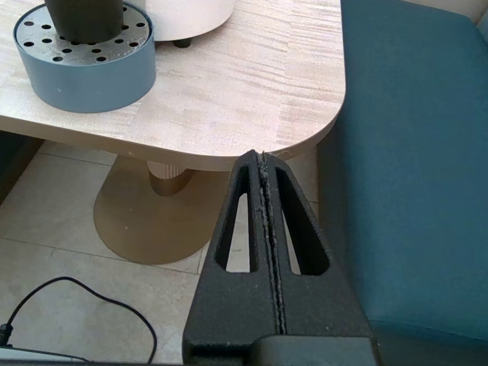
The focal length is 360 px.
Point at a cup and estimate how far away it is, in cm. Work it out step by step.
Pixel: (80, 5)
Opposite edges: (48, 11), (122, 11)
Span in the image = 122 - 48 = 74 px
Real span: about 6.0 cm
Depth = focal length * real span / span in the image = 360 * 6.0 / 74 = 29.2 cm
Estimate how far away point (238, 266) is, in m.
1.07
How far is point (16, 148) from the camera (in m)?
1.06
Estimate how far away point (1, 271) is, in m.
0.95
